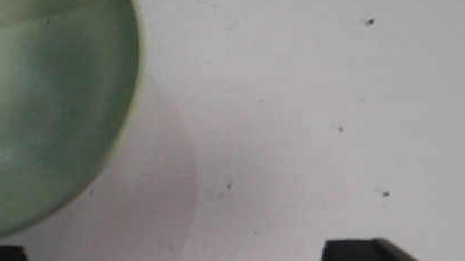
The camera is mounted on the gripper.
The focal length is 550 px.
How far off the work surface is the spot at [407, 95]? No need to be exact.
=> 0 cm
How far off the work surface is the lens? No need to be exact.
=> 26 cm
